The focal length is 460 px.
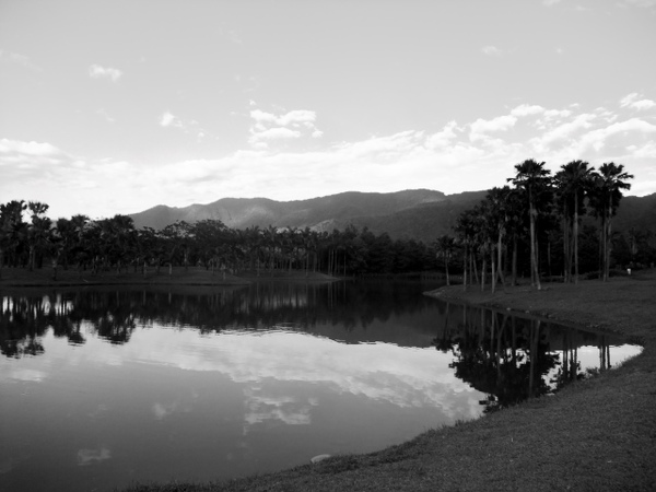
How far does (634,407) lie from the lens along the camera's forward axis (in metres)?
14.7

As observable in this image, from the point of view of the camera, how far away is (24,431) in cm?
1662

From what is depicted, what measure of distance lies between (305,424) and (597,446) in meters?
10.3

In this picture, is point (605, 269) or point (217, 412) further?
point (605, 269)

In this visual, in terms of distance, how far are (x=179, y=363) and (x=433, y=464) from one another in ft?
70.7

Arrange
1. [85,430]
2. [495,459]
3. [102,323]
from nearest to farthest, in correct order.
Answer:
[495,459]
[85,430]
[102,323]

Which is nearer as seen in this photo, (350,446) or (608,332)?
(350,446)

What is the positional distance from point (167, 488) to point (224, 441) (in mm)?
5206

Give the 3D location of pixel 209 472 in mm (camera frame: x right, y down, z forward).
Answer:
(-3495, 6684, 13672)

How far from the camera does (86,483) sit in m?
12.9

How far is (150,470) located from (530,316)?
164 feet

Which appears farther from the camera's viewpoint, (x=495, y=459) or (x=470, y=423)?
(x=470, y=423)

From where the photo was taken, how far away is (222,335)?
4231cm

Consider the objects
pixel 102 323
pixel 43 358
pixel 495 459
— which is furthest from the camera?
pixel 102 323

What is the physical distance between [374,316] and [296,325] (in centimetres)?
1341

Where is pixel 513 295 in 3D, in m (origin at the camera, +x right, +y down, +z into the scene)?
(27.41, 7.36, 68.62)

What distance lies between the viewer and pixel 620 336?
38.2 meters

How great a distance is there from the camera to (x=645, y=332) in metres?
36.1

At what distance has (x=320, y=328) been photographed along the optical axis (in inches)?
1887

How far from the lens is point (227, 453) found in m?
15.2

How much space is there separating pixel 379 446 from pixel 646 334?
30004 mm

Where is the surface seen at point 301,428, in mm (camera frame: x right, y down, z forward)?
(-1030, 7000, 17844)

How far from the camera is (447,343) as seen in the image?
39094 mm
